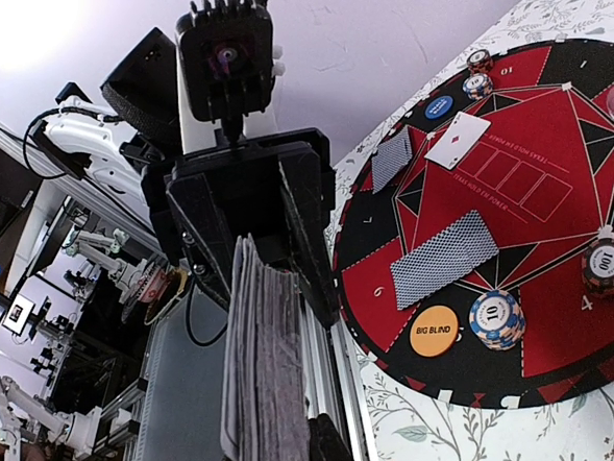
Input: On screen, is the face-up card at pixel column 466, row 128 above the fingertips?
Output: Yes.
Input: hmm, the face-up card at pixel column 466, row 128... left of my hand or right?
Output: Going by the photo, right.
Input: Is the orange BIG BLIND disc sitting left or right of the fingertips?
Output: Looks like right.
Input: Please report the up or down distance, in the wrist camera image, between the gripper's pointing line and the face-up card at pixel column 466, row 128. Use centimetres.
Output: 5.5 cm up relative to the gripper axis.
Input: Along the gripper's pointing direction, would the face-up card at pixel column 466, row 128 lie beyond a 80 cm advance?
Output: no
